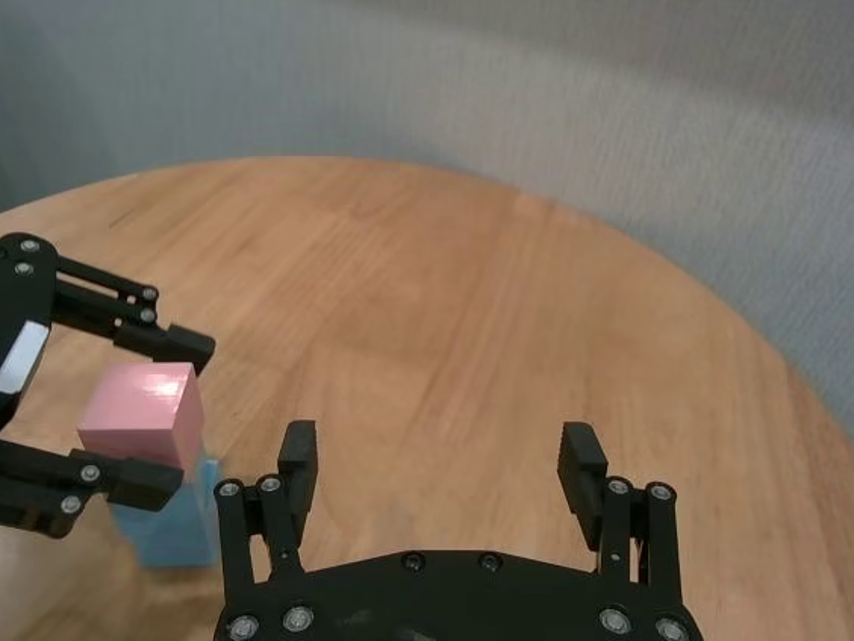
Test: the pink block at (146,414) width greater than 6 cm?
No
